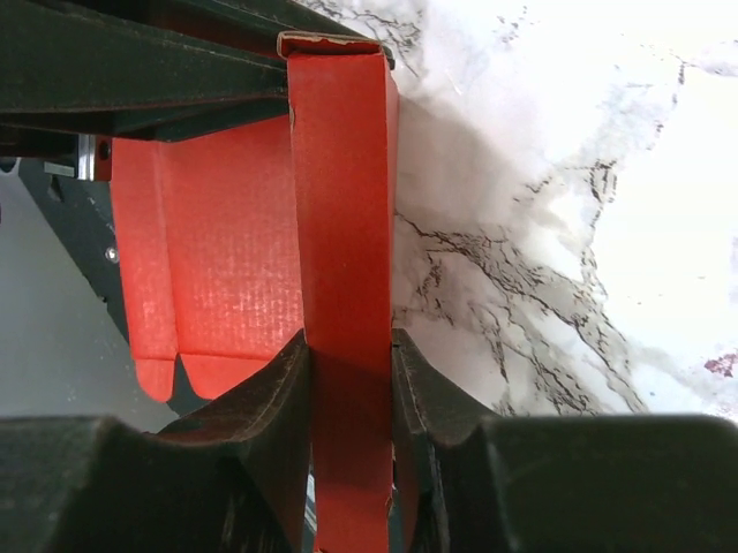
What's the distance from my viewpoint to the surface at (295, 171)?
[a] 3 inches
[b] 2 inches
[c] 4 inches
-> c
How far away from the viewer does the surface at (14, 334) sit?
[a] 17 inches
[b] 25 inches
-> a
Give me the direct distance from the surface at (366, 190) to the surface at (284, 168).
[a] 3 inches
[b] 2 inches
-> a
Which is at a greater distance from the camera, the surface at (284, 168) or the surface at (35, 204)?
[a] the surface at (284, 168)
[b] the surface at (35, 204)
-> b
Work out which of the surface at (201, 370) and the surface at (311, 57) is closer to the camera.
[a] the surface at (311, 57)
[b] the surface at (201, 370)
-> a
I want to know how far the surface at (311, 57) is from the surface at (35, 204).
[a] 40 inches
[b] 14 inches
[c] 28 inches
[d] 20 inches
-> b
